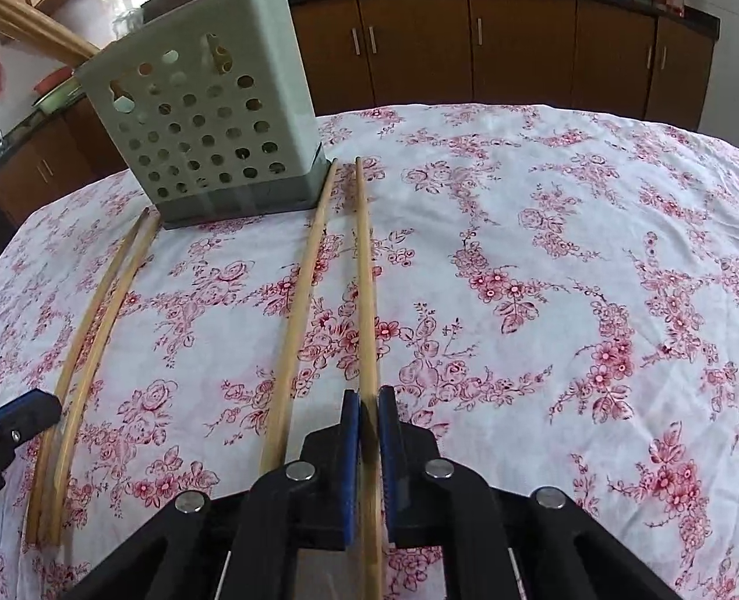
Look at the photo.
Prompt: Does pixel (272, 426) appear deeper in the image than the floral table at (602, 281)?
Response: No

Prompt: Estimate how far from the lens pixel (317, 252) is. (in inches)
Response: 7.2 inches

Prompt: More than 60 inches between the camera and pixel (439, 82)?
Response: No

